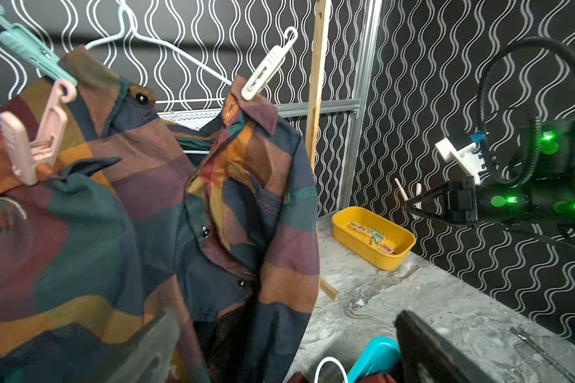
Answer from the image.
How much should the claw move across and up or down to aim at the pink peg seen at <19, 148>? No need to be exact.
The offset is 163mm to the left and 49mm up.
To get the tool pointing straight at the mint peg seen at <30, 54>, which way do I go and by how much? No need to be exact.
Roughly 243mm to the left and 101mm up.
What's the spacing between the jaw tips and the cream peg seen at <266, 68>? No need to be exact.
It's 217mm.
The mint peg seen at <30, 54> is how far from the camera? No need to be exact.
The camera is 216mm from the mint peg seen at <30, 54>.
What's the camera's distance to the pink peg seen at <19, 148>? No need to be exact.
Estimated at 139mm.
